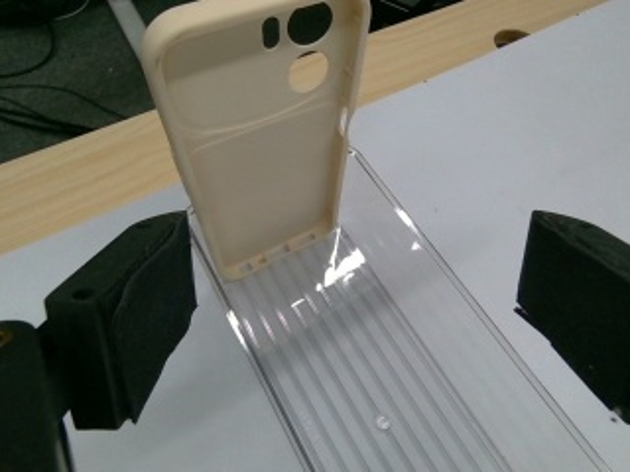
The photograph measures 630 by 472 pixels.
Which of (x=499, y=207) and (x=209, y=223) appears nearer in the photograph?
(x=209, y=223)

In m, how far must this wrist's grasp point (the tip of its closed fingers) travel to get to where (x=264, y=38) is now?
0.11

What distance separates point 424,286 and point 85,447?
0.21 metres

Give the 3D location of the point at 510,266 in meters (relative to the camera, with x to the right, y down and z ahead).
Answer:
(0.132, 0.021, 0.283)

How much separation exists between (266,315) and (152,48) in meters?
0.17

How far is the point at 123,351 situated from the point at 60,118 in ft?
4.34

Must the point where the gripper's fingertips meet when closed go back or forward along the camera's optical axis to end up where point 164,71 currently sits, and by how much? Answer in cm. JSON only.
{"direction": "forward", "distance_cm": 3.0}

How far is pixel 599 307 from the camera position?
0.08 metres

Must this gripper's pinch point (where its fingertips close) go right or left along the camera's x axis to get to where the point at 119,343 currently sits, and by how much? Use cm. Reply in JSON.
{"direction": "left", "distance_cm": 4.6}

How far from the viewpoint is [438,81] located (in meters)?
0.37

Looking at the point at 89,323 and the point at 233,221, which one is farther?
the point at 233,221

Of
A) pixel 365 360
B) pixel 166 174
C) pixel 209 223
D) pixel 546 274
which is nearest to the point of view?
pixel 546 274

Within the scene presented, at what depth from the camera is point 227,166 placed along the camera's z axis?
0.633 feet

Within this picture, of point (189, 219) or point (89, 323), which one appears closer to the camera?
point (89, 323)

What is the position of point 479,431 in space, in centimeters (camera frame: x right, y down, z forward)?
(9.1, 10.8, 23.1)

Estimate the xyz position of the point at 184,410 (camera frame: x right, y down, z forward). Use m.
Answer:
(-0.070, 0.094, 0.231)

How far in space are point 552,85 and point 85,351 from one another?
42.5 centimetres

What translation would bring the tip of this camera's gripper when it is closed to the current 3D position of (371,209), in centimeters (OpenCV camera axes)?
(2.6, -2.1, 19.0)

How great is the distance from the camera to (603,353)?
0.08m

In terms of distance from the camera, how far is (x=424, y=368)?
0.808 ft

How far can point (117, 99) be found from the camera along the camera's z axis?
1.22m

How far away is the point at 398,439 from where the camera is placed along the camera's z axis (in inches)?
8.94

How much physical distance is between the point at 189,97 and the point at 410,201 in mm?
192

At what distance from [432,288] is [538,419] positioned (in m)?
0.10

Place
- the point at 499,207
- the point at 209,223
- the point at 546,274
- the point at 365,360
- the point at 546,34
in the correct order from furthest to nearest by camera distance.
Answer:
the point at 546,34 > the point at 499,207 > the point at 365,360 > the point at 209,223 > the point at 546,274

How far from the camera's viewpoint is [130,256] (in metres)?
0.08

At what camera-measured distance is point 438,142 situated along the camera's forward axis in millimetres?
336
